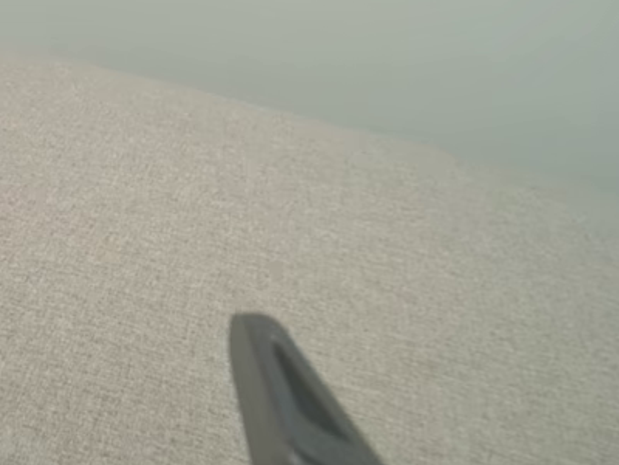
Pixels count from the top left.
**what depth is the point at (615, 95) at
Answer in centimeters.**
That's 80.4 centimeters.

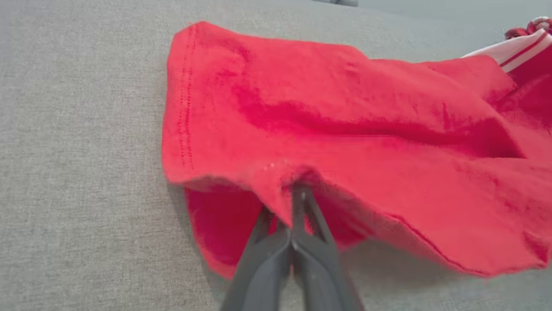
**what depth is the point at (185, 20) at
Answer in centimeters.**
That's 31.7 centimeters.

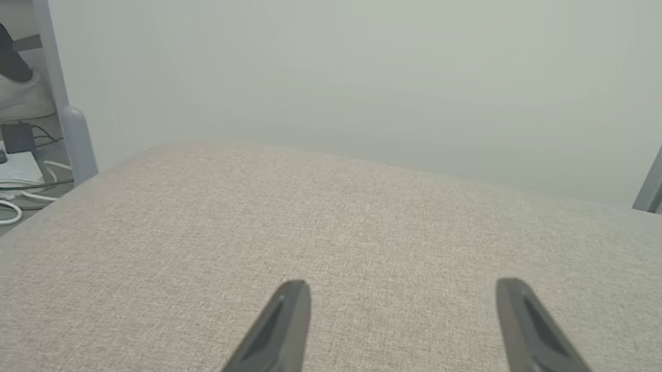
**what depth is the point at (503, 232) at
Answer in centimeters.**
That's 36.6 centimeters.

